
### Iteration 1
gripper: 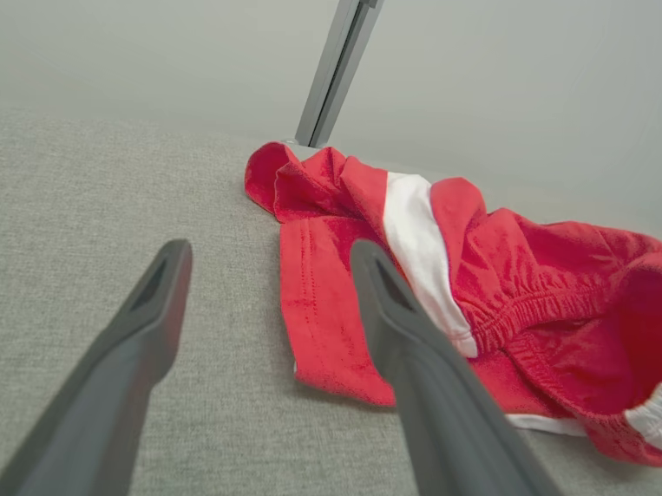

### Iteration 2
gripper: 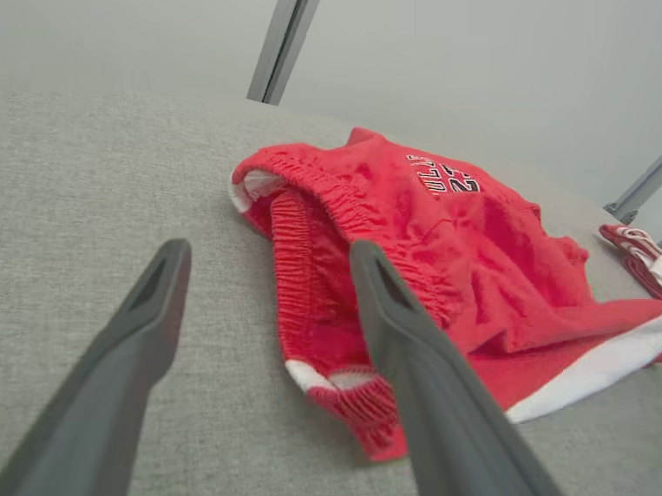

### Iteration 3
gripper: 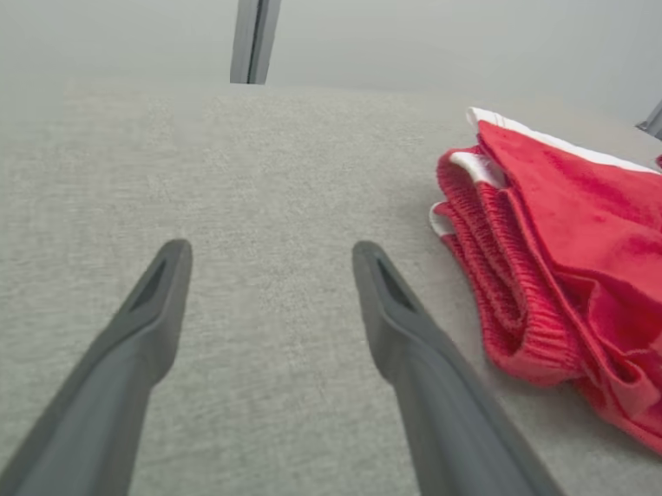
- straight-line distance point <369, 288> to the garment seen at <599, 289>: 128 mm
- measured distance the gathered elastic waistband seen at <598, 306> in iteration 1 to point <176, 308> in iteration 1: 229 mm
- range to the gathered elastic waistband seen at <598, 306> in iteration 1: 237 mm
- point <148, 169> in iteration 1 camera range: 290 mm
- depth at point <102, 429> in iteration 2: 60 mm
